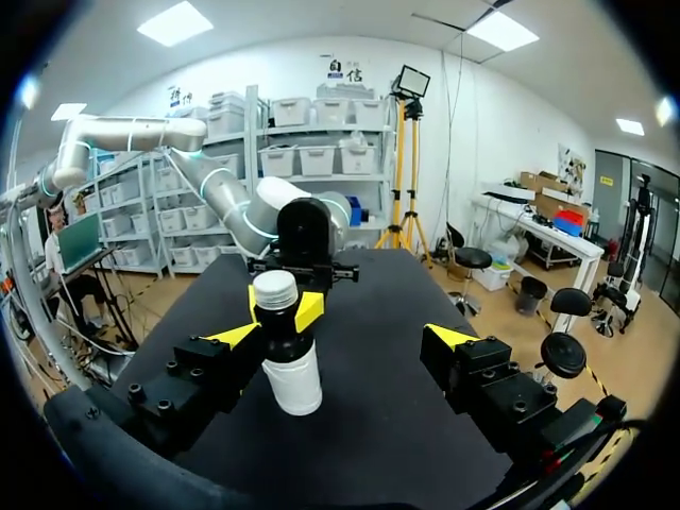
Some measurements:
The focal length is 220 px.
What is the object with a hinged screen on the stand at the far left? A laptop
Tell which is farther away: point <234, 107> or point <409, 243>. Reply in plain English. Looking at point <234, 107> and point <409, 243>, the one further back is point <409, 243>.
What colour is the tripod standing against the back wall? Yellow
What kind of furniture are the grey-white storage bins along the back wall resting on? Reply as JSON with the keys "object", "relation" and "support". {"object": "storage bins", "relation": "on", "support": "shelves"}
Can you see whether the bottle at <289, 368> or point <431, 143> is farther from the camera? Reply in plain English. Out of the bottle at <289, 368> and point <431, 143>, the one further from the camera is point <431, 143>.
